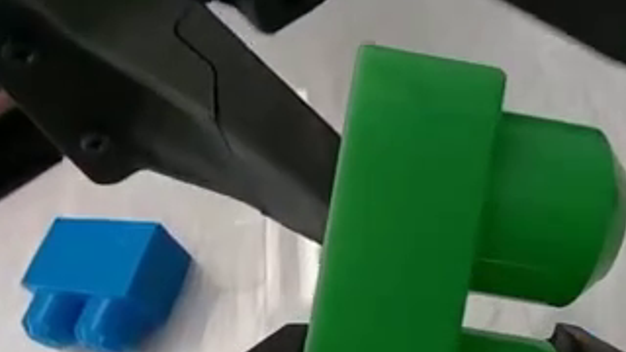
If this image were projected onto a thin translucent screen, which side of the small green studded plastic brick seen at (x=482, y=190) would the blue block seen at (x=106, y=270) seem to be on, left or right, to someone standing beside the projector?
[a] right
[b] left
[b] left
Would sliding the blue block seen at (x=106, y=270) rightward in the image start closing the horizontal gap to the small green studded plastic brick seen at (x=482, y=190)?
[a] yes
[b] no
[a] yes
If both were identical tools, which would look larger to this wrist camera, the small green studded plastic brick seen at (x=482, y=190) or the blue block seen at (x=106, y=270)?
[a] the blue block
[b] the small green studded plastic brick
[b] the small green studded plastic brick
